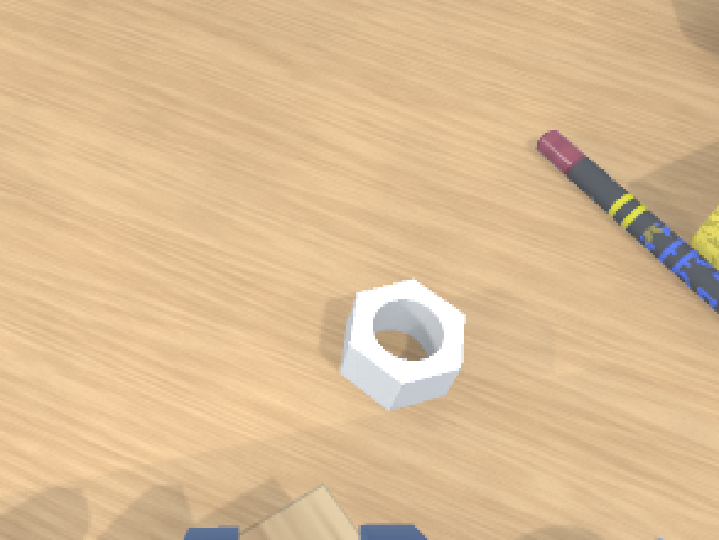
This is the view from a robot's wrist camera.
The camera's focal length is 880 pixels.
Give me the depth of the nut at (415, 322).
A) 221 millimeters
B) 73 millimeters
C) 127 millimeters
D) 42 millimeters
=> A
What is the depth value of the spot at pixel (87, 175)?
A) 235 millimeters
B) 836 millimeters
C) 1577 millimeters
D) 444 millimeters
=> A
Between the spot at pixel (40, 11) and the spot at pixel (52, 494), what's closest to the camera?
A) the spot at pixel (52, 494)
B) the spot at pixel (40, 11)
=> A
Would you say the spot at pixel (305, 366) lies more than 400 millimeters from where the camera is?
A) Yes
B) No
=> B
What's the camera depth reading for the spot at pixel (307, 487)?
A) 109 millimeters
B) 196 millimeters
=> B
